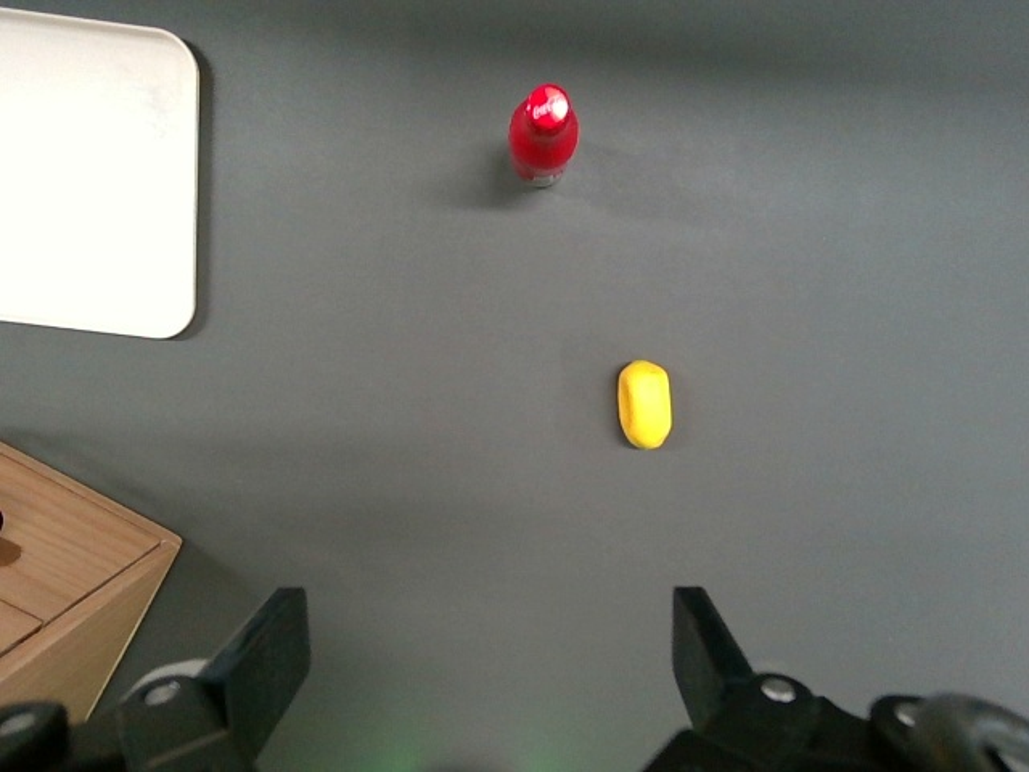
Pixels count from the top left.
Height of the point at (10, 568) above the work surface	13.1 cm.
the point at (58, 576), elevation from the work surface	11.9 cm.
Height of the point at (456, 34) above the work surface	0.0 cm.
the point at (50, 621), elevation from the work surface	15.8 cm.
